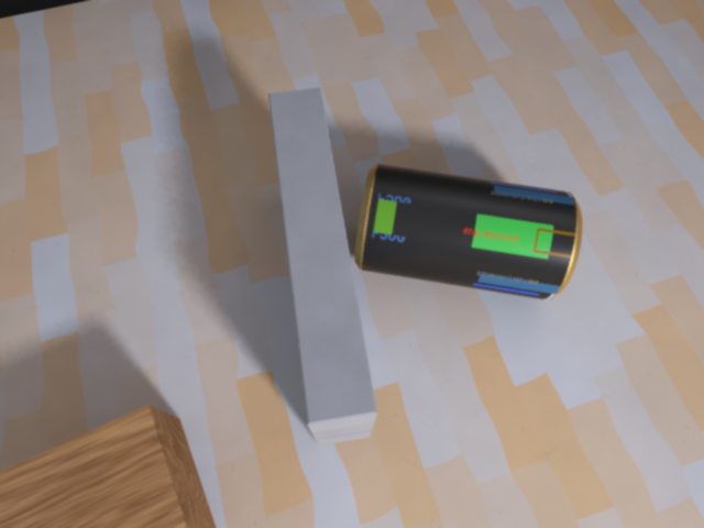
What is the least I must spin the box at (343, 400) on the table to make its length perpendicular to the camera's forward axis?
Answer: approximately 81°
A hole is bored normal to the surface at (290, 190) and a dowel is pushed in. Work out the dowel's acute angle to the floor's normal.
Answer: approximately 0°
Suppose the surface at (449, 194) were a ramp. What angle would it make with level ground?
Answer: approximately 7°
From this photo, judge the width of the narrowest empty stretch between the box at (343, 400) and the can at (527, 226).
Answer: approximately 0.3 inches
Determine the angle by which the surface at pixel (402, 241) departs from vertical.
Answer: approximately 42°
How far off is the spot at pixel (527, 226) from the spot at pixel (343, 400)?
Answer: approximately 5.6 inches
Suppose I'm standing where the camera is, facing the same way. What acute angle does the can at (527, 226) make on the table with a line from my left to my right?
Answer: approximately 10°
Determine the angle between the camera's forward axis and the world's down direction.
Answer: approximately 24°
